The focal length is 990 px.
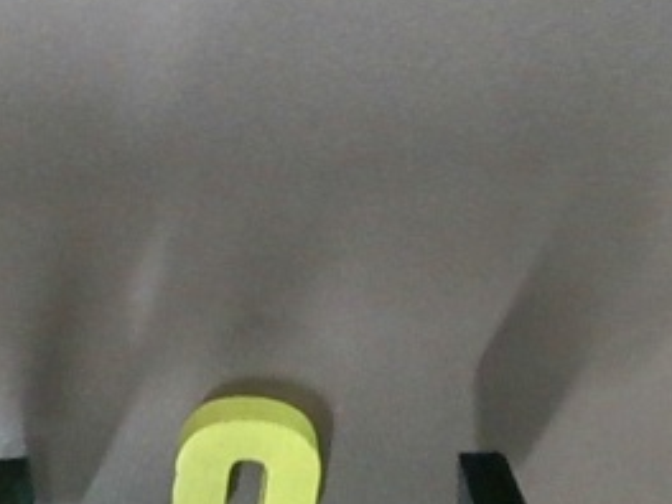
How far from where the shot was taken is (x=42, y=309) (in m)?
0.154

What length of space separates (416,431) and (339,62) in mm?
63

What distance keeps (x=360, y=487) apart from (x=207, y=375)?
0.032 metres

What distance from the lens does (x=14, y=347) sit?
0.512 feet

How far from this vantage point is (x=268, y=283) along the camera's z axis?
15.6cm

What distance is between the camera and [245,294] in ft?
0.512

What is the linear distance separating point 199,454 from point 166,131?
5.0 centimetres

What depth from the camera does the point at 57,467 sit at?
0.537 feet

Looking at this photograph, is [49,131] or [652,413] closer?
[49,131]

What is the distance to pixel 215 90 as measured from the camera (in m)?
0.145

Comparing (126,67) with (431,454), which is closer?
(126,67)

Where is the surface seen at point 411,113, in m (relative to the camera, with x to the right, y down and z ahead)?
(0.011, -0.021, 0.149)

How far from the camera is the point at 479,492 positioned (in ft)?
0.473

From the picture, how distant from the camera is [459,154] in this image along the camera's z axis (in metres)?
0.151

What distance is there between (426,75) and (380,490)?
70 millimetres

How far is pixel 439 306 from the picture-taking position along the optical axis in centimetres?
16.0

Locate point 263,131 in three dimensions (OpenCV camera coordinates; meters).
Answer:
(-0.011, -0.018, 0.148)

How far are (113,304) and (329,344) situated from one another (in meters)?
0.035

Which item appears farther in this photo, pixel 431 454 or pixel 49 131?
pixel 431 454

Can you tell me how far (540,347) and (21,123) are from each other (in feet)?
0.292

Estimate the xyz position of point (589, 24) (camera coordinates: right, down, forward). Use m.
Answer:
(0.038, -0.034, 0.146)
